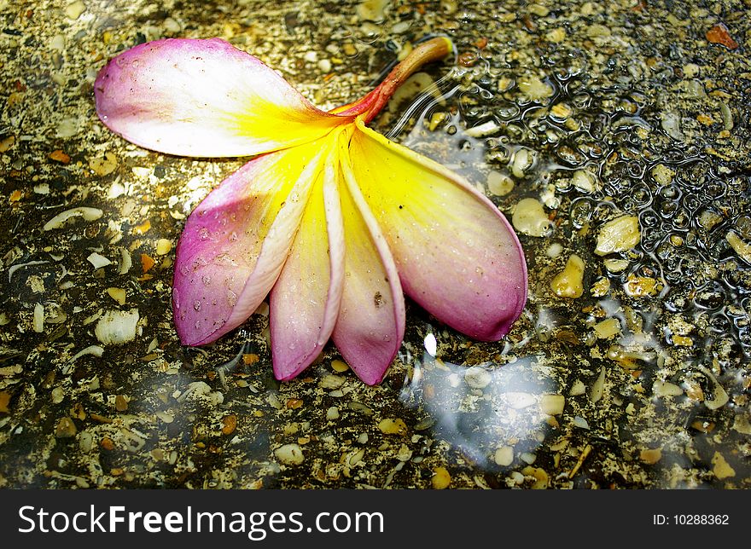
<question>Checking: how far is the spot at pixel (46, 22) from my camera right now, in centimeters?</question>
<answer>18.7</answer>
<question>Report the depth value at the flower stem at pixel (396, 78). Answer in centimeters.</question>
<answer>16.7</answer>
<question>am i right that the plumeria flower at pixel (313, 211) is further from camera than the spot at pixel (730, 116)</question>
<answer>no</answer>
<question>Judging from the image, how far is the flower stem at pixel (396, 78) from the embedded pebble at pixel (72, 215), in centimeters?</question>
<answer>5.3</answer>
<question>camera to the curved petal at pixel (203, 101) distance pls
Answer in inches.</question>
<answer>6.2</answer>
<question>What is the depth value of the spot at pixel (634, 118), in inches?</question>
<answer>7.0</answer>
